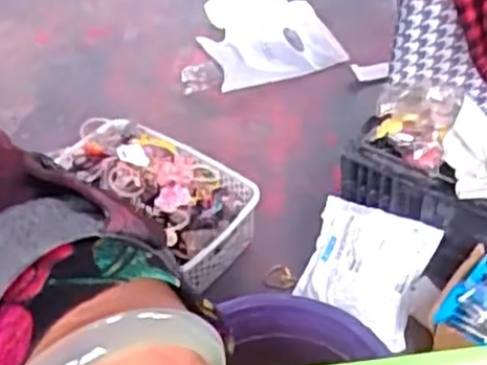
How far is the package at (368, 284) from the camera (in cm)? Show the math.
Edge pixels: (433, 226), (391, 352)
Real size ≈ 17.4 cm
Apparent size = sqrt((433 - 391)^2 + (352 - 226)^2) = 133 px
Focal length ≈ 720 px
Distance = focal length * real size / apparent size = 720 * 17.4 / 133 = 94.2 cm
